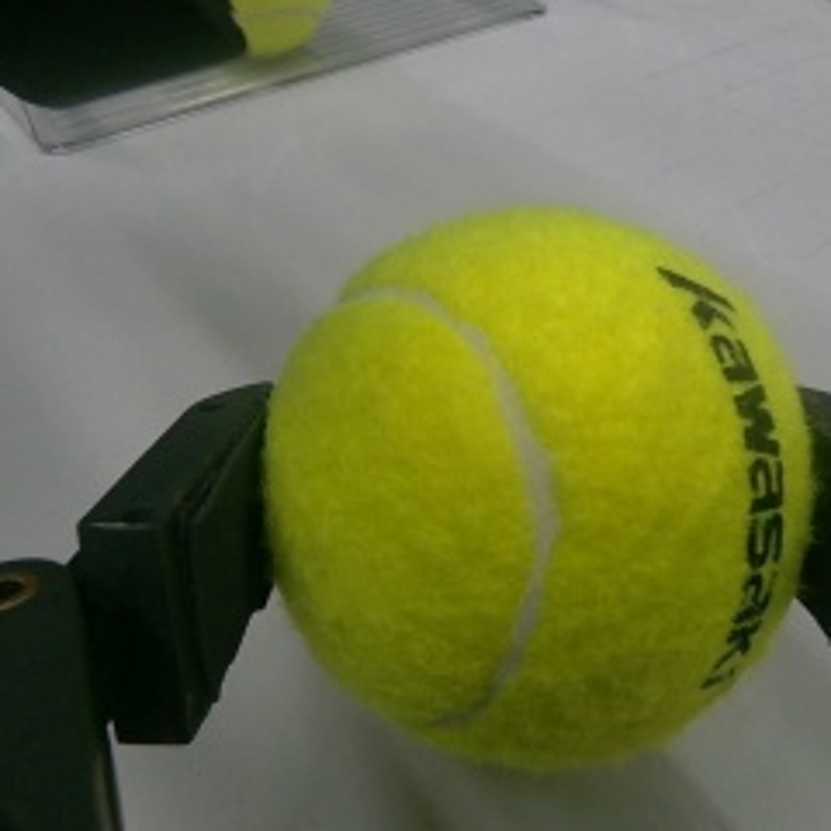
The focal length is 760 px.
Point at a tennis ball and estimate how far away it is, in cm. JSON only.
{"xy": [538, 441], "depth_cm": 5.5}
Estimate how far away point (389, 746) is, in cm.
12.0
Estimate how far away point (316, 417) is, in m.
0.063
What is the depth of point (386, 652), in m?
0.062
